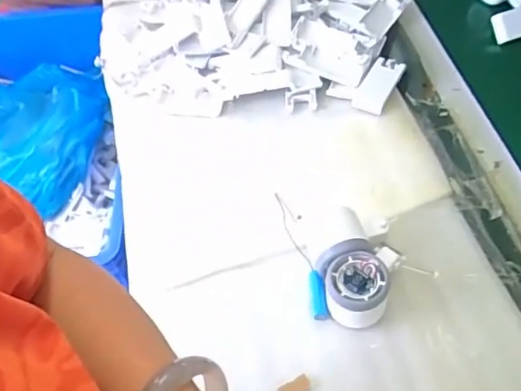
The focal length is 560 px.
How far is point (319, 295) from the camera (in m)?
0.542
